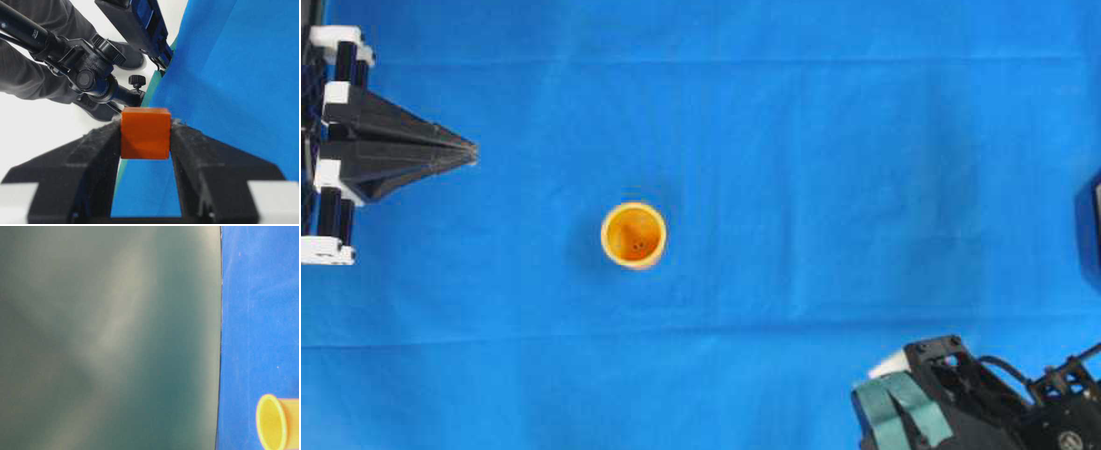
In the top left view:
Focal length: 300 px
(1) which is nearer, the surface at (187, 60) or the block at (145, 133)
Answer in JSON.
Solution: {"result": "block at (145, 133)"}
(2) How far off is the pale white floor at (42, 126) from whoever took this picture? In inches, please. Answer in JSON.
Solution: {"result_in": 60.3}
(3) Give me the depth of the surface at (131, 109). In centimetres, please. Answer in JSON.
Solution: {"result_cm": 15.5}
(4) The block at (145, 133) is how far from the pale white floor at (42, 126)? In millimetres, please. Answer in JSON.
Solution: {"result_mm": 1480}
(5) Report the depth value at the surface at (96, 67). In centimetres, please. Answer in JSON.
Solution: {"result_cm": 32.2}
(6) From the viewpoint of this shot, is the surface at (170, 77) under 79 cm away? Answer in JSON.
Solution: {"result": true}
